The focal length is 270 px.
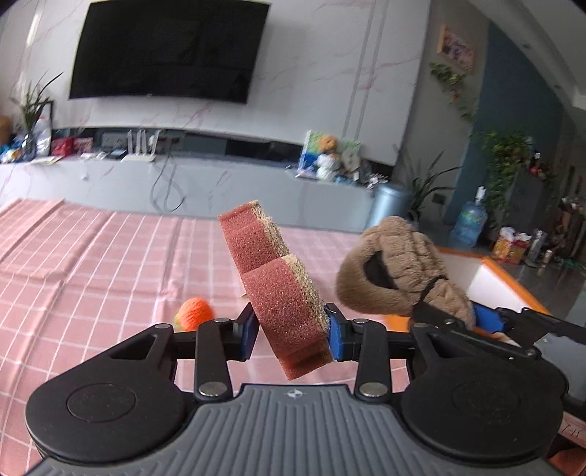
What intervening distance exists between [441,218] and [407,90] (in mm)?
1258

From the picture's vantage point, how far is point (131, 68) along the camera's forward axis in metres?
1.170

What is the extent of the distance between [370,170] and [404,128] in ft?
1.503

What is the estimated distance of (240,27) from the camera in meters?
1.216

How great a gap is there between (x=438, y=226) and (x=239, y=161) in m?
1.896

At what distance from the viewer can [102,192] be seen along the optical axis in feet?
4.404

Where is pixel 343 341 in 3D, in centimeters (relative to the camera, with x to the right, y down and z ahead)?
(1.8, 3.6, 9.7)

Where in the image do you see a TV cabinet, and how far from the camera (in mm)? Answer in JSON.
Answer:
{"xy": [219, 182], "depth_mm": 1516}

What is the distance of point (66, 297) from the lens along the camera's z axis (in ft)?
0.928

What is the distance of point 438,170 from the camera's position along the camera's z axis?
6.889ft

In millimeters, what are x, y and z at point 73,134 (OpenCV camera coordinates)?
(-1552, -773, 1321)

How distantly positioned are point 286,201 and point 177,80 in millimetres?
1026

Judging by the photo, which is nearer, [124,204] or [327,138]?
[124,204]

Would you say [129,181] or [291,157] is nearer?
[129,181]

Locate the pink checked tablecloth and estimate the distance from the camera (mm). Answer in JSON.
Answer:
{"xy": [91, 256], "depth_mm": 382}

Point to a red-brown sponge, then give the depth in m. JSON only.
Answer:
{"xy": [273, 278], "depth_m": 0.128}

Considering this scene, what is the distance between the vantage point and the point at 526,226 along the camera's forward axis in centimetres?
227.4

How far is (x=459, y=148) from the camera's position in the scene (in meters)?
2.038

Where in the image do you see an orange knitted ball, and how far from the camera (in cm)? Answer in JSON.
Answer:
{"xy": [193, 312], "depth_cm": 28.4}

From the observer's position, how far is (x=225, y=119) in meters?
1.574

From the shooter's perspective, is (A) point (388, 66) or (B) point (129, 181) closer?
(B) point (129, 181)
